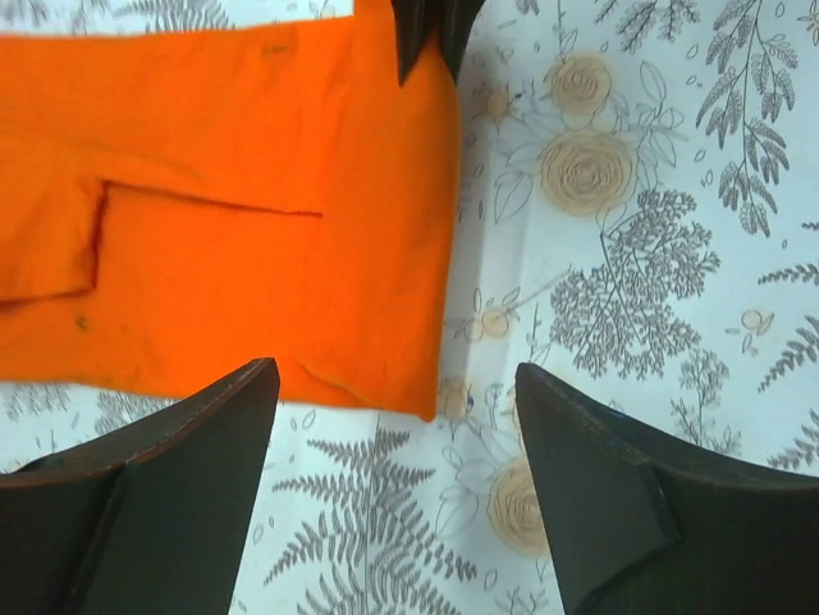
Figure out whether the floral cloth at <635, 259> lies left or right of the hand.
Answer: Right, that's it.
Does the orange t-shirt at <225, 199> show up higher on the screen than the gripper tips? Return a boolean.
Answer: True.
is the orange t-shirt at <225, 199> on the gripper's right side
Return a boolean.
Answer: False
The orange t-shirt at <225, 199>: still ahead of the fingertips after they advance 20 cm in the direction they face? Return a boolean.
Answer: False
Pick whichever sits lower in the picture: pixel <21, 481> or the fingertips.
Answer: Pixel <21, 481> is lower in the picture.
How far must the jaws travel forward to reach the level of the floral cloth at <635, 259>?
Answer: The floral cloth at <635, 259>: 7.2 cm.
